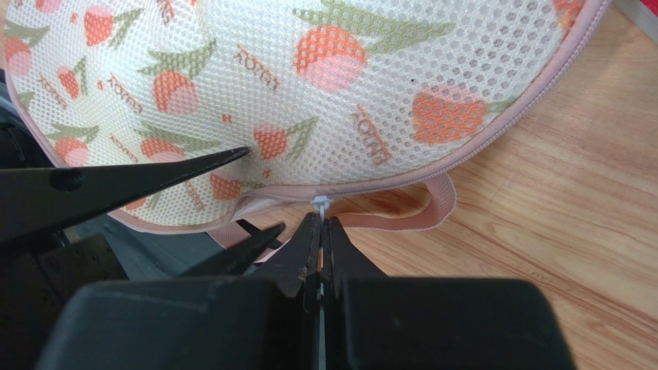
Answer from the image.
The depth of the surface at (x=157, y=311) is 32 mm.
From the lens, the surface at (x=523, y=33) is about 101 mm away.
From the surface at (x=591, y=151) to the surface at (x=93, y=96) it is 214 mm.
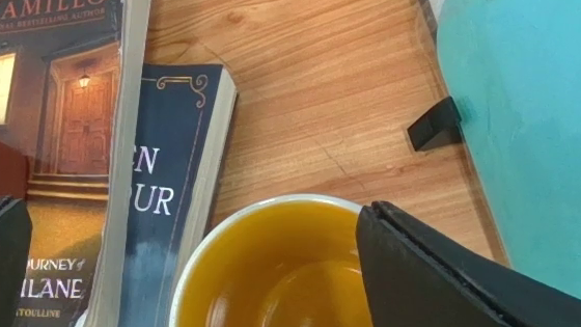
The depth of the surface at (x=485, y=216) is 333 mm.
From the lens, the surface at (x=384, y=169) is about 347 mm away.
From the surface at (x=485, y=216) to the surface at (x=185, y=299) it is 170 mm.
